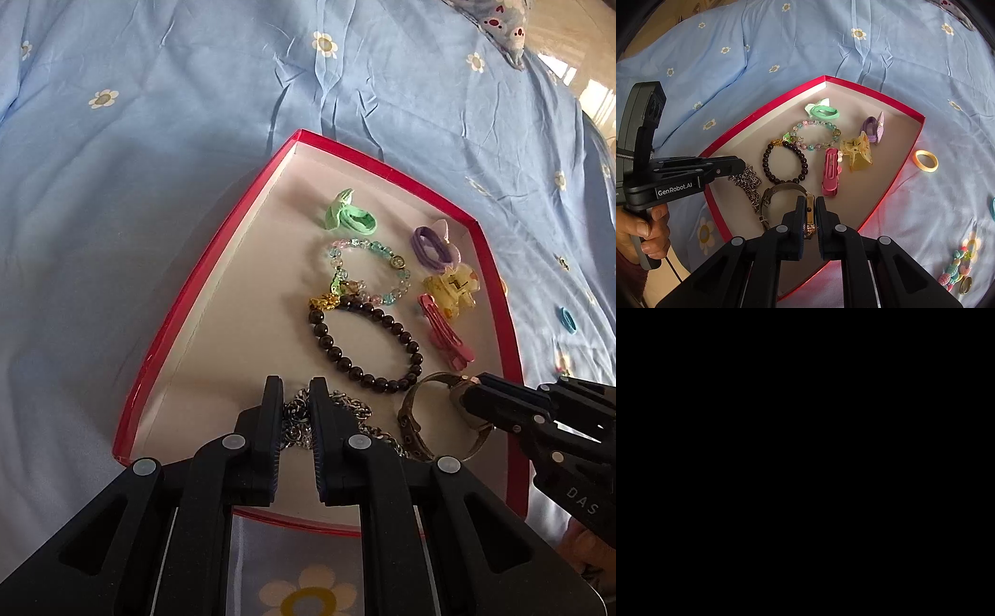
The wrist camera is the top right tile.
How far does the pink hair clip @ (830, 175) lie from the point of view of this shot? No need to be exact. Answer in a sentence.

That's 15 cm.

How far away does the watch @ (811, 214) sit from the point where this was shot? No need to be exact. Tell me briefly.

Roughly 11 cm.

